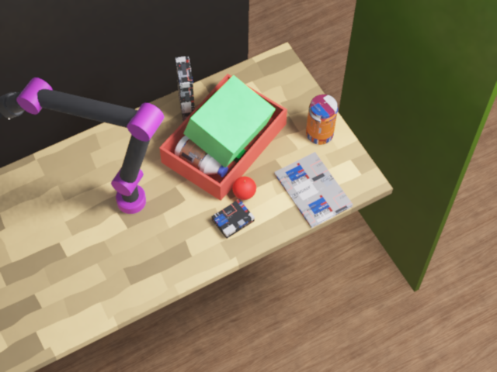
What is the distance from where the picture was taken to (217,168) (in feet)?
8.517

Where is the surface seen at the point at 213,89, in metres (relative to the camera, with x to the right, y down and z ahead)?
(-0.094, -0.263, 2.691)

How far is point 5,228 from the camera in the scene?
100.68 inches

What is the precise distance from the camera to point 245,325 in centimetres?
342.5

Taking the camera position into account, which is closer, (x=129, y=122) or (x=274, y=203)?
(x=129, y=122)

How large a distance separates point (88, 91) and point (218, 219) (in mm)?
714

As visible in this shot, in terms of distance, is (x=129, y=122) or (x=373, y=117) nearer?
(x=129, y=122)

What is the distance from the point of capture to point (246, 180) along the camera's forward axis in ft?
8.436

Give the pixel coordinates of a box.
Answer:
(233, 218)

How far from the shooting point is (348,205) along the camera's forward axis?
2.589 metres

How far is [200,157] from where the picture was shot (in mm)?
2591

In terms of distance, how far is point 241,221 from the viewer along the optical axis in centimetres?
254.7

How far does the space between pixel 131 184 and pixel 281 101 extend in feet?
1.764

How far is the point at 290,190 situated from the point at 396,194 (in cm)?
75.0

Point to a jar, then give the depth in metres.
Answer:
(321, 119), 2.587 metres

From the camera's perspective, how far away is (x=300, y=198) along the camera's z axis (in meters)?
2.598

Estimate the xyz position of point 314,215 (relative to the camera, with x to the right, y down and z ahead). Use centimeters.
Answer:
(17.1, 7.6, 257.4)

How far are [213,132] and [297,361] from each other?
3.759ft

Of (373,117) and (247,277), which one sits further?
(247,277)
